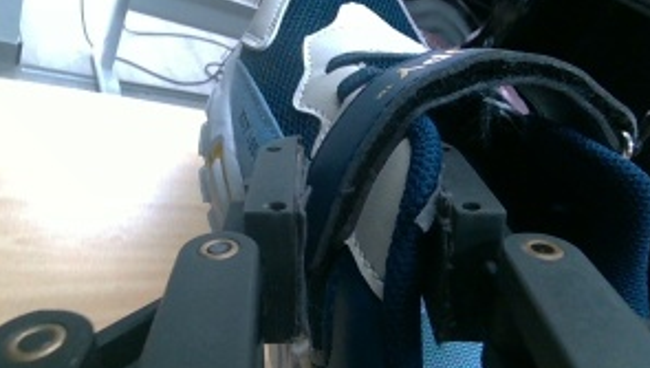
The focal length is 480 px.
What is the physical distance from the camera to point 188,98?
189.0cm

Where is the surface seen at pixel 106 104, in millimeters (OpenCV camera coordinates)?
(-216, -78, 471)

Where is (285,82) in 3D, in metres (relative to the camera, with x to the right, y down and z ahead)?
(-0.012, -0.031, 0.146)

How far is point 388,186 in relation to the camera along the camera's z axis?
9.2 centimetres

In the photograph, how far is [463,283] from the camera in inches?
3.20

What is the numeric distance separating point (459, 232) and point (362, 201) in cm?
2.0

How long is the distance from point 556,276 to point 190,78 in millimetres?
2086

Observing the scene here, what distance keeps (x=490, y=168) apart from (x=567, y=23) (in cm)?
156.3

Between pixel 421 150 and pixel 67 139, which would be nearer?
pixel 421 150

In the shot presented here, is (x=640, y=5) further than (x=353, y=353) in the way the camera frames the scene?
Yes

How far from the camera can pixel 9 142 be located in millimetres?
371

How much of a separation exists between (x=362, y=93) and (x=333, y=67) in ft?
0.136

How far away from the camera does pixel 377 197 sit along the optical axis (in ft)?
0.301

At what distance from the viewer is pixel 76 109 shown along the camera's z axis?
44.1 centimetres

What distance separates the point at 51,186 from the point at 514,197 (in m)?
0.343

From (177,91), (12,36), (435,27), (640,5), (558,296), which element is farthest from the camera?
(177,91)

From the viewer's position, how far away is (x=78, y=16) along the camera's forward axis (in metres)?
1.803

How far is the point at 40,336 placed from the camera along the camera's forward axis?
0.195 ft

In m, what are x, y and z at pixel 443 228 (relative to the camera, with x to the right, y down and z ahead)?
(0.020, 0.008, 0.082)

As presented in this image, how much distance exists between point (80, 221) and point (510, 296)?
13.38 inches

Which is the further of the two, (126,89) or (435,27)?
(126,89)

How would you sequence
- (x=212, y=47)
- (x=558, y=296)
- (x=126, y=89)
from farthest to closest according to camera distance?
(x=212, y=47), (x=126, y=89), (x=558, y=296)

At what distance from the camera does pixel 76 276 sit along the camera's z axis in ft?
1.003
